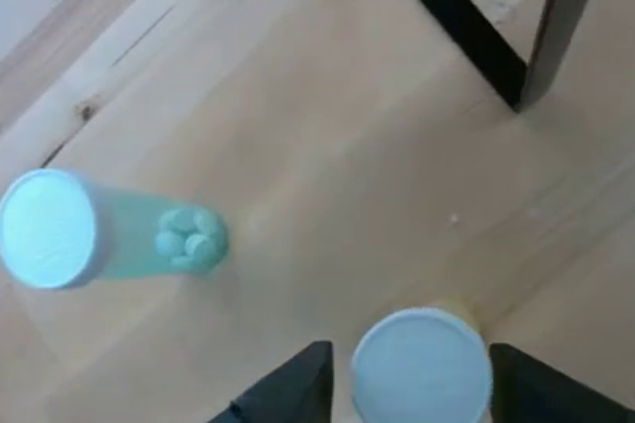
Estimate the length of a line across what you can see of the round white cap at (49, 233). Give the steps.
Actual span ≈ 2.6 cm
Edge pixels: (49, 170), (49, 288)
Apparent span = 288 − 170 = 118 px
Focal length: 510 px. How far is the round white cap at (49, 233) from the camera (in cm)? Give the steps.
Distance = focal length × actual span ÷ apparent span = 510 × 2.6 ÷ 118 = 11.2 cm
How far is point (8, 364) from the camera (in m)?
0.188
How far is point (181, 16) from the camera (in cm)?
16.9
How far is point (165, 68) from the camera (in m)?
0.170
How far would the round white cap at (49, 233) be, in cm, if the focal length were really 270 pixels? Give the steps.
Distance = focal length × actual span ÷ apparent span = 270 × 2.6 ÷ 118 = 5.9 cm
